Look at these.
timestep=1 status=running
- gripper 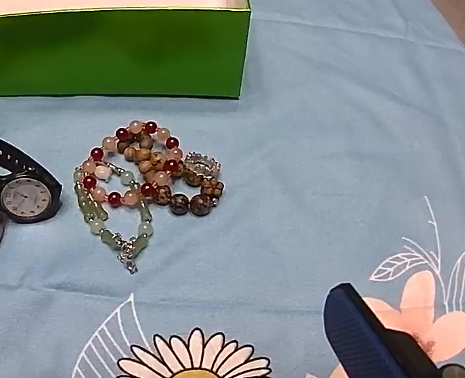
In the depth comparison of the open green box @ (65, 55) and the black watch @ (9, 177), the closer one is the black watch.
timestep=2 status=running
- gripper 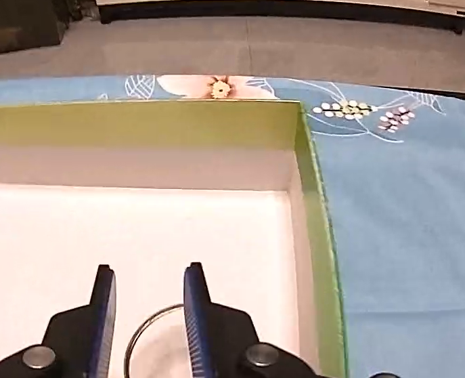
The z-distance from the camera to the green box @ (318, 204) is 7 in.
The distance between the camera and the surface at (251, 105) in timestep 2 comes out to 9 in.
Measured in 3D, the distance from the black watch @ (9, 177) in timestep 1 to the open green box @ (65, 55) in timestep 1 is 4 in.
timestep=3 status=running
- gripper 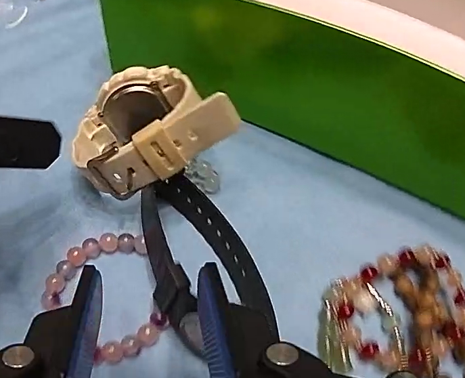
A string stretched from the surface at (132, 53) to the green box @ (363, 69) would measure 5 in.
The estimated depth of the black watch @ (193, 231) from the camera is 7 in.
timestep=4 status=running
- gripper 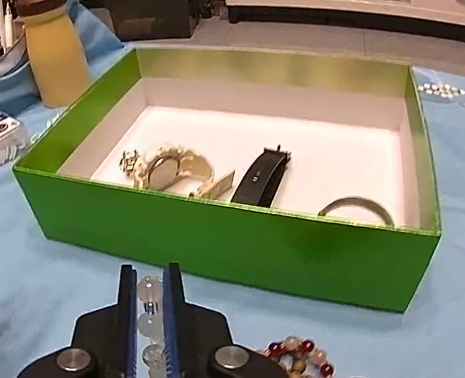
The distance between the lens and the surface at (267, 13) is 71 in.
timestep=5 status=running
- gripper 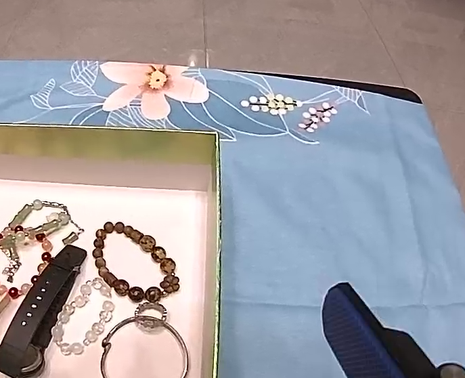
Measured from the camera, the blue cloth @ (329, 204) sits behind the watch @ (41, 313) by 5 in.
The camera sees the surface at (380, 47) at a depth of 51 in.
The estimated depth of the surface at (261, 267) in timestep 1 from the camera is 9 in.
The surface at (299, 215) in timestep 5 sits 14 in from the camera.
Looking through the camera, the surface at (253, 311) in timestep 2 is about 9 in away.
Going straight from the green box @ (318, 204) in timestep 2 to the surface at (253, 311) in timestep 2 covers 3 in.
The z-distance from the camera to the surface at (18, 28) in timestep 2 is 56 in.
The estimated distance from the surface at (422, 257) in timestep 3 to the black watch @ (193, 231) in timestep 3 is 4 in.
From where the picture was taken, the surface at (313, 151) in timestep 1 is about 11 in away.
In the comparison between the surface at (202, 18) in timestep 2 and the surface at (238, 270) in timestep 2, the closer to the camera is the surface at (238, 270) in timestep 2.
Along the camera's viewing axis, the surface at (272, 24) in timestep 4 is 72 in out.
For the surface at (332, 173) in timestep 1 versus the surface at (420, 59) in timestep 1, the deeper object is the surface at (420, 59) in timestep 1.
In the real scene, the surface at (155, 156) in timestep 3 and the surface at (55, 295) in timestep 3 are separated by 3 in, point to point.
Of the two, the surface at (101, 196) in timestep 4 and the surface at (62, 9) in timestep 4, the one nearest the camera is the surface at (101, 196) in timestep 4.
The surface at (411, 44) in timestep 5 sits 53 in from the camera.
